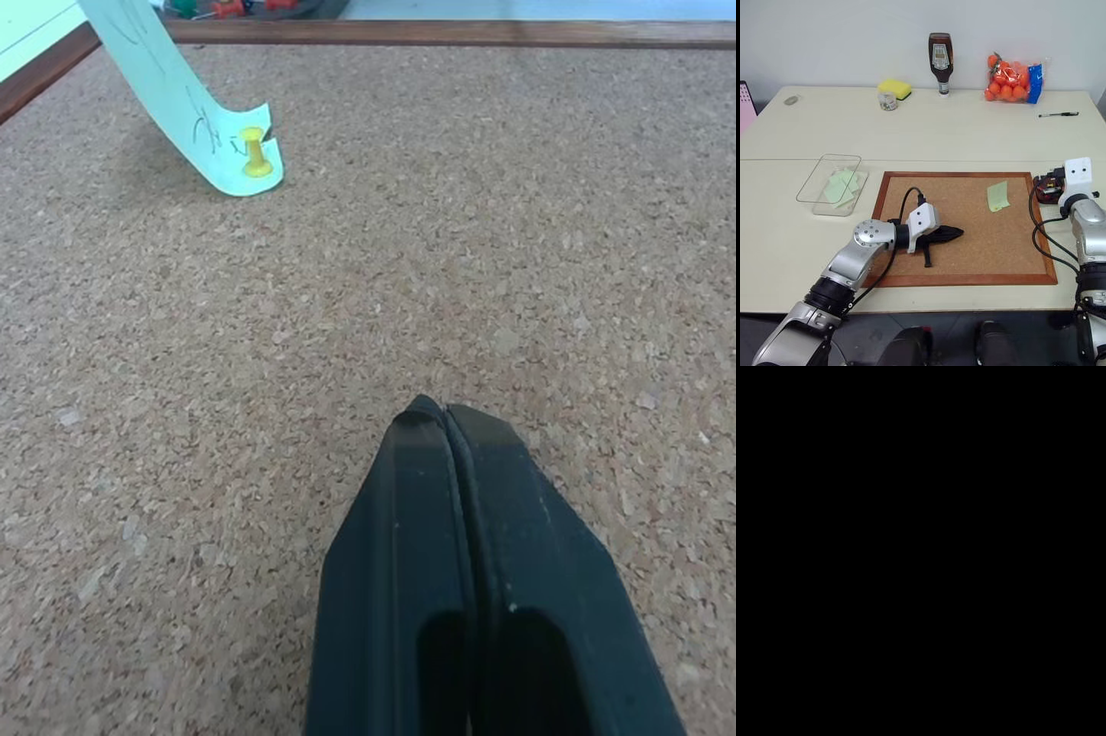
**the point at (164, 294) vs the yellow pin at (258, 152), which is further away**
the yellow pin at (258, 152)

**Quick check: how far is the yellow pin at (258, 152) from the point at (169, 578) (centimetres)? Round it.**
12 cm

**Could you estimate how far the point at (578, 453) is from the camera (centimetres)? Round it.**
10 cm

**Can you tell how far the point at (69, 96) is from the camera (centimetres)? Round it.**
22 cm

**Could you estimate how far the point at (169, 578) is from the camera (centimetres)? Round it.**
10 cm

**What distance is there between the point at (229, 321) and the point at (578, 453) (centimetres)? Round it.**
8 cm

